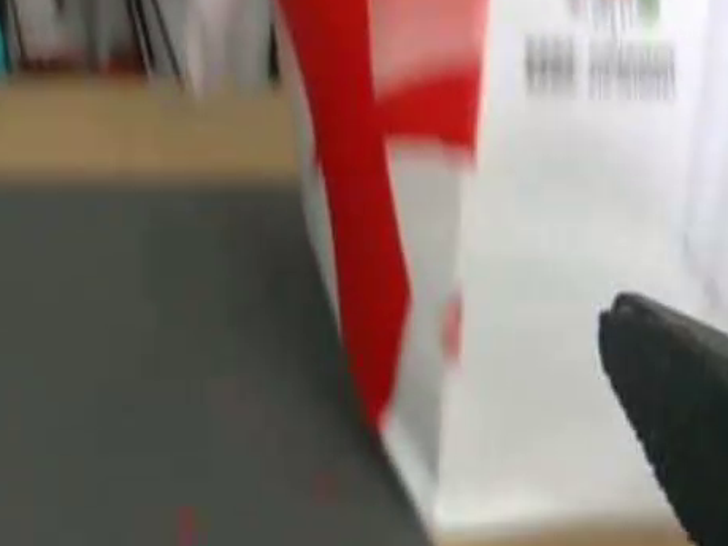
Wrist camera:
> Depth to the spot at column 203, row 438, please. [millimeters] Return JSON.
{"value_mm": 369}
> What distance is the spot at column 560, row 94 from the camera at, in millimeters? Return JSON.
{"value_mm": 306}
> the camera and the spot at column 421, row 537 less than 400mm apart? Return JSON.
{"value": true}
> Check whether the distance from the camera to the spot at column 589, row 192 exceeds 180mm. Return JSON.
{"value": true}
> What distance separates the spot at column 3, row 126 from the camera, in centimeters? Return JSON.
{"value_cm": 70}
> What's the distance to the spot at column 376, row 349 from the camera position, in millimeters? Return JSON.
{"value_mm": 353}
